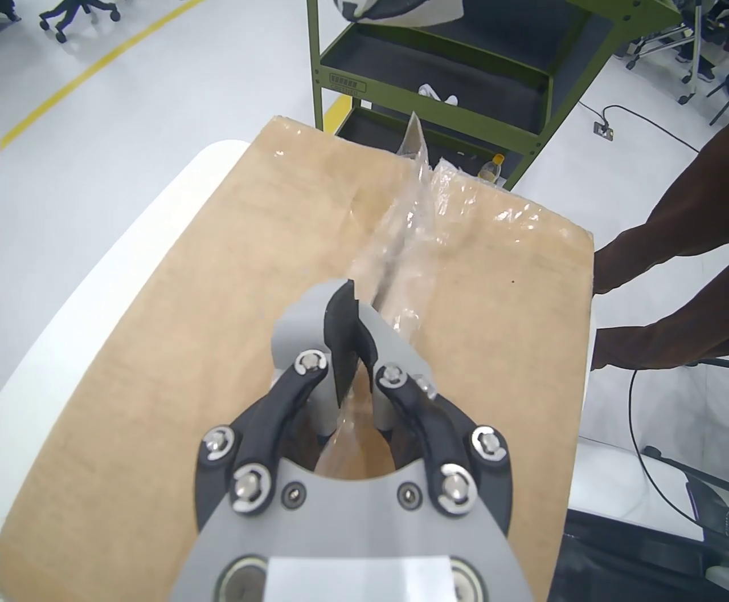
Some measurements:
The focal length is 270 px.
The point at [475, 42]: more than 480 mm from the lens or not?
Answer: Yep
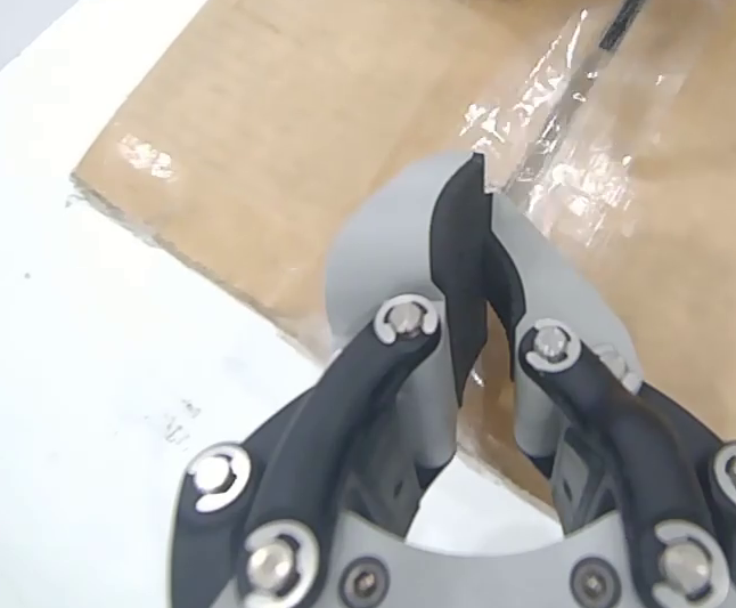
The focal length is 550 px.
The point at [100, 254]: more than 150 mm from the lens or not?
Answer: Yep
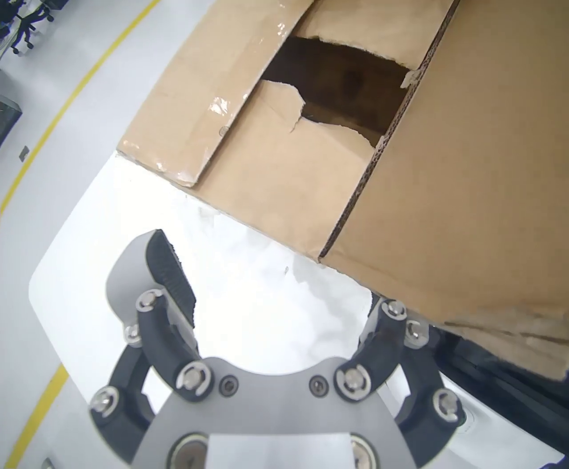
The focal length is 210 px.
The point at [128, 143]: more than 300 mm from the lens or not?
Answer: Nope
